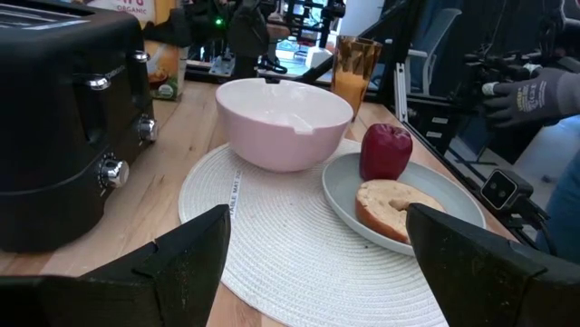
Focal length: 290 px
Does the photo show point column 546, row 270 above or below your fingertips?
below

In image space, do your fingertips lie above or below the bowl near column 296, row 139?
below

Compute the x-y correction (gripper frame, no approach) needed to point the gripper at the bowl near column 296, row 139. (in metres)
left by 0.01 m and down by 0.03 m

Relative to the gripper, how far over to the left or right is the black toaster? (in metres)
left by 0.19 m

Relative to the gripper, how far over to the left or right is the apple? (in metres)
right by 0.11 m

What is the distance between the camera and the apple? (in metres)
0.37 m

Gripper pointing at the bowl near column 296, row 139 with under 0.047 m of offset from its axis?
yes

